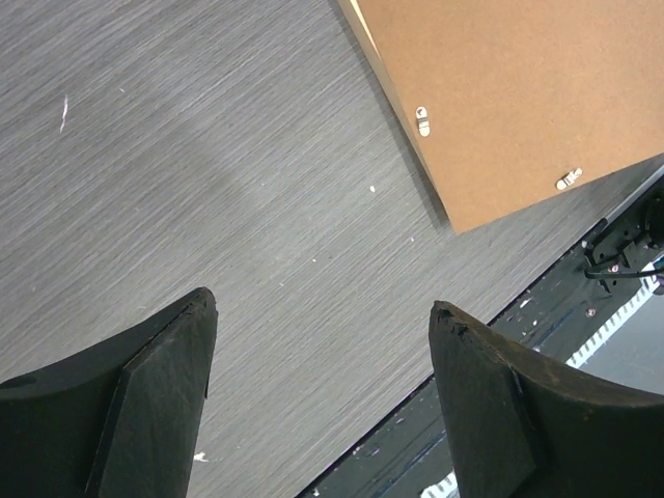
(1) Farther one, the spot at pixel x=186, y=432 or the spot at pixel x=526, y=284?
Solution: spot at pixel x=526, y=284
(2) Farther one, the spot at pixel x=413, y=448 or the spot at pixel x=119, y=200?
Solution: spot at pixel x=413, y=448
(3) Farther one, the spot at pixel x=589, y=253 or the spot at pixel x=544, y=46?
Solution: spot at pixel x=589, y=253
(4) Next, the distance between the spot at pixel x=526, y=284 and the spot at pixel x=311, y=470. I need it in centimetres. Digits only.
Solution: 28.8
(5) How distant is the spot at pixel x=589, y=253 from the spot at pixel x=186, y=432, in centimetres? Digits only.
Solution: 49.1
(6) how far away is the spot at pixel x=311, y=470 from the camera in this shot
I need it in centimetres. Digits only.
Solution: 42.7
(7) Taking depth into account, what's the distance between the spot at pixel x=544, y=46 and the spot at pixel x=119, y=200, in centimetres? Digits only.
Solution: 34.9
